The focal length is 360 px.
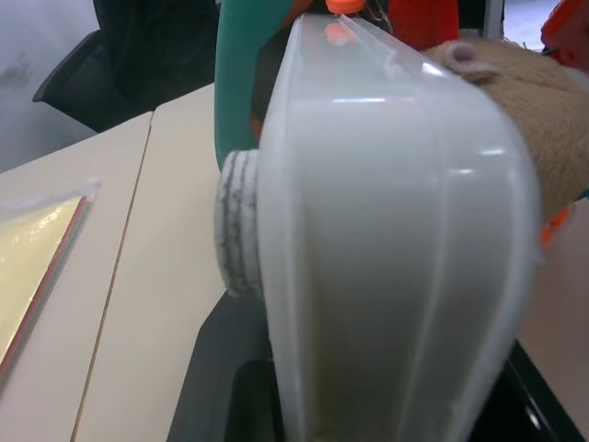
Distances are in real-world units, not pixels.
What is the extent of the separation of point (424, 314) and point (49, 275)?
16.48 inches

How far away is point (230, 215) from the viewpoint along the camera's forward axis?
0.064m

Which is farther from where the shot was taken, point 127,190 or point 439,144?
point 127,190

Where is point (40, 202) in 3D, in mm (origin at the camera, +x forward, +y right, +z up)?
(441, -313, 25)

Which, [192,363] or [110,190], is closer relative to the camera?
[192,363]

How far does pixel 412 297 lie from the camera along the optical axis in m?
0.059

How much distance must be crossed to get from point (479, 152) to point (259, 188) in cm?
3.6

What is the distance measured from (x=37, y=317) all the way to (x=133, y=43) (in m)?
0.694

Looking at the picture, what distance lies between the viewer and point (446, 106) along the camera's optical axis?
0.062m

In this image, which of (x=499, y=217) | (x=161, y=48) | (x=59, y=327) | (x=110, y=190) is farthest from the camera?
(x=161, y=48)

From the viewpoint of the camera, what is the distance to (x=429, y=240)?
0.184ft

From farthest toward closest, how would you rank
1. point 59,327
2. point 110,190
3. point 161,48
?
point 161,48, point 110,190, point 59,327

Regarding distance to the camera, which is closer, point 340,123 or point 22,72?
point 340,123

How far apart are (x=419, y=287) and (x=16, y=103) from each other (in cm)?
101.9

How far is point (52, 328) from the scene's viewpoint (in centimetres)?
32.4

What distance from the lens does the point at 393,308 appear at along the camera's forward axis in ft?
0.197

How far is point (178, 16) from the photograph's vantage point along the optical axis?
2.599 feet

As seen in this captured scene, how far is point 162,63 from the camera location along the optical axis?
83.4 cm

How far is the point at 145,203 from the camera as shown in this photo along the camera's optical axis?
16.07 inches

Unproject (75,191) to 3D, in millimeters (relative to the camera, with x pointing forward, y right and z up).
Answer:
(438, -266, 37)

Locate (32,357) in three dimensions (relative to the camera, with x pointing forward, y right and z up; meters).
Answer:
(0.308, -0.225, -0.117)

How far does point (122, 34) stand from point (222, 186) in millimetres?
920
